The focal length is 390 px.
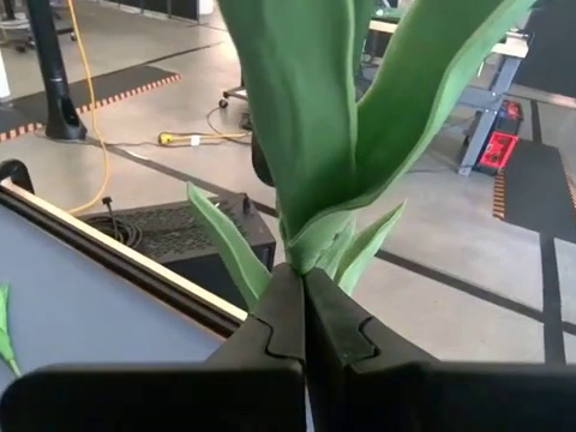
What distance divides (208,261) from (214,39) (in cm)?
457.6

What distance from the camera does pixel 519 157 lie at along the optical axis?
3.001 metres

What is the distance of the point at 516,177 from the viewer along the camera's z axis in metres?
2.744

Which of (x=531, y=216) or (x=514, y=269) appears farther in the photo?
(x=531, y=216)

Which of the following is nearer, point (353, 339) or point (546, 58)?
point (353, 339)

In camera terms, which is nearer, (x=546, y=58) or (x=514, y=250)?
(x=514, y=250)

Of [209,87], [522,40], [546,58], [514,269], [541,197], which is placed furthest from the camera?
[546,58]

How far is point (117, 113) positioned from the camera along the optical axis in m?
2.874

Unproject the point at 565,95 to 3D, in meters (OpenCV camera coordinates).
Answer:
(2.955, -1.288, 4.304)

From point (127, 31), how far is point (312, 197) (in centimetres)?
537.3

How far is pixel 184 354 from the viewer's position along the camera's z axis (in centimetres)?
40.5

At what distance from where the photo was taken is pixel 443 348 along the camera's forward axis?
4.901ft

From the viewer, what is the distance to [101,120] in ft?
9.021

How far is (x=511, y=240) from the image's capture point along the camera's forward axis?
2.136m

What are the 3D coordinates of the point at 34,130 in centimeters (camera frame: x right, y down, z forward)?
(-172.7, -58.4, 251.4)

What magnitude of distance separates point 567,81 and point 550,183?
7.288ft

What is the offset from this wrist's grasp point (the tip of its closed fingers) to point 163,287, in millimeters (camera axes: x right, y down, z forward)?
(-154, 68, 351)

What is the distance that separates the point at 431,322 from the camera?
1.593 meters

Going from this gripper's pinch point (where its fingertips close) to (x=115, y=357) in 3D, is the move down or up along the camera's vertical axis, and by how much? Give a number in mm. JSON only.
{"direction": "down", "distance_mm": 128}

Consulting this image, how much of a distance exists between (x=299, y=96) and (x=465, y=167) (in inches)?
113.82

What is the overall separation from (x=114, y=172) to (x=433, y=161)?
212.9cm

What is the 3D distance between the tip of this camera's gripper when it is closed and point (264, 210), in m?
1.964

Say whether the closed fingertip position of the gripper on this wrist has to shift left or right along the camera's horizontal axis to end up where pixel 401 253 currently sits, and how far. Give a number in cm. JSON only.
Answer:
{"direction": "right", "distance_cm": 54.6}

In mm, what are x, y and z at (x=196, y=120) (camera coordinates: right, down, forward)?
(-705, -730, 2928)

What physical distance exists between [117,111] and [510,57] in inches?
104.55

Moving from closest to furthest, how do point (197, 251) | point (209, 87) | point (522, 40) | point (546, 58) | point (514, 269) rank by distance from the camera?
point (197, 251) < point (514, 269) < point (522, 40) < point (209, 87) < point (546, 58)

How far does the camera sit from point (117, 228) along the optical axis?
0.923 meters
